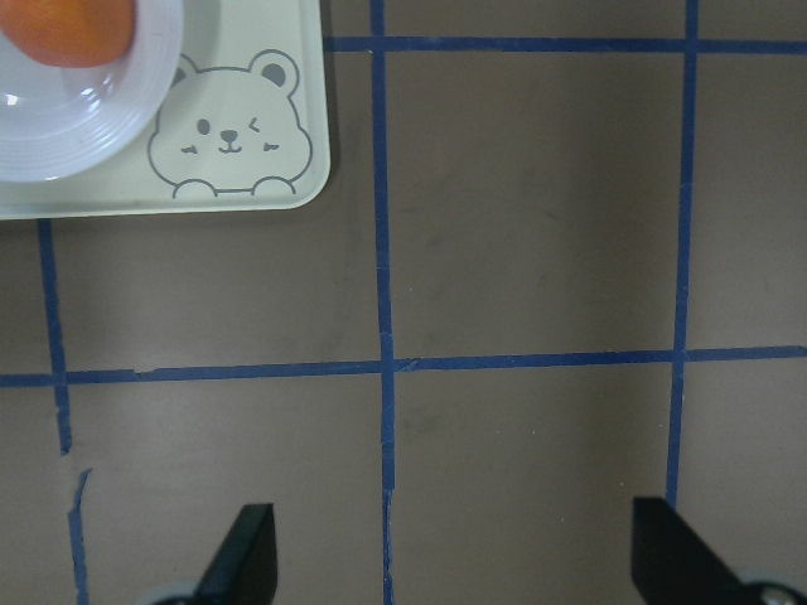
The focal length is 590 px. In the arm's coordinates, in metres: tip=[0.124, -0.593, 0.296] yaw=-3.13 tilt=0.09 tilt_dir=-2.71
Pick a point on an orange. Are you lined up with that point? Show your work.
Orange: pixel (59, 32)
Going straight down, the gripper lands at: (392, 348)
Gap right in the image: about -0.197 m
Gap up in the image: about 0.207 m
Image right, in the arm's axes = (cos(yaw), sin(yaw)) = (cos(-3.13), sin(-3.13)) = (-1.000, -0.012)
Image up, in the arm's axes = (-sin(yaw), cos(yaw)) = (0.012, -1.000)
Move = gap right * image right + gap up * image up = -0.197 * (-1.000, -0.012) + 0.207 * (0.012, -1.000) = (0.199, -0.205) m
Goal = tip + move = (0.124, -0.593) + (0.199, -0.205) = (0.323, -0.798) m
Length of the move = sqrt(0.199^2 + (-0.205)^2) = 0.286 m
Lined up (within 0.02 m)? 0.286 >= 0.02, so no
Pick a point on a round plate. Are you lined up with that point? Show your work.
Round plate: pixel (66, 116)
Going straight down, the gripper lands at: (392, 348)
Gap right in the image: about -0.226 m
Gap up in the image: about 0.174 m
Image right, in the arm's axes = (cos(yaw), sin(yaw)) = (cos(-3.13), sin(-3.13)) = (-1.000, -0.012)
Image up, in the arm's axes = (-sin(yaw), cos(yaw)) = (0.012, -1.000)
Move = gap right * image right + gap up * image up = -0.226 * (-1.000, -0.012) + 0.174 * (0.012, -1.000) = (0.228, -0.171) m
Goal = tip + move = (0.124, -0.593) + (0.228, -0.171) = (0.352, -0.764) m
Length of the move = sqrt(0.228^2 + (-0.171)^2) = 0.285 m
Lined up (within 0.02 m)? 0.285 >= 0.02, so no
